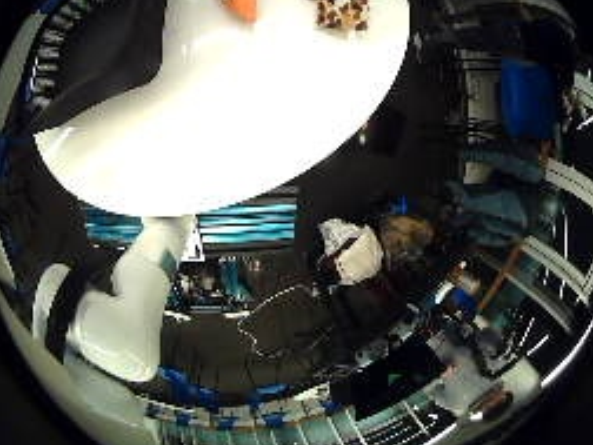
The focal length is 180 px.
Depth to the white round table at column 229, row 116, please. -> 0.241 m
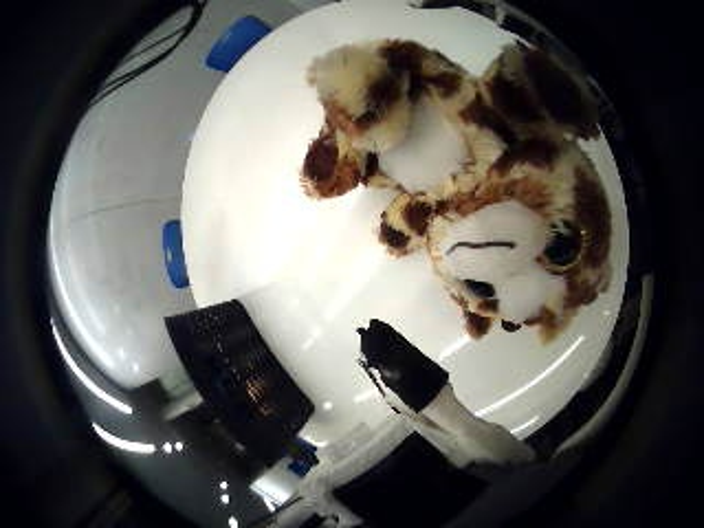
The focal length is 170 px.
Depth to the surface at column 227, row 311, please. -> 0.230 m
